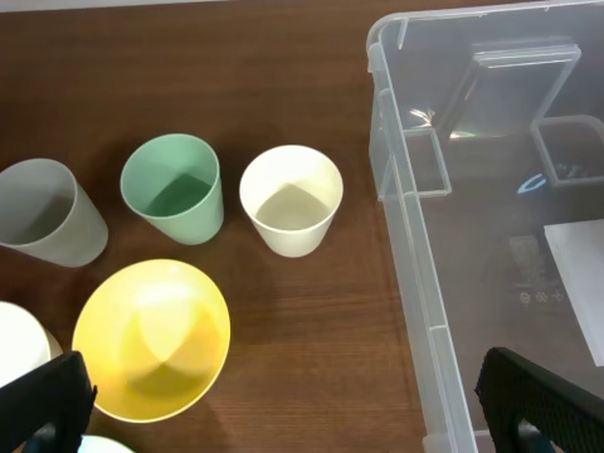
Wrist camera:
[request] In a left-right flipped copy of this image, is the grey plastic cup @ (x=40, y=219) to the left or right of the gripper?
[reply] right
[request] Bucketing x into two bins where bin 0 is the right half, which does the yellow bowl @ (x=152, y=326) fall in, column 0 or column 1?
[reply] column 1
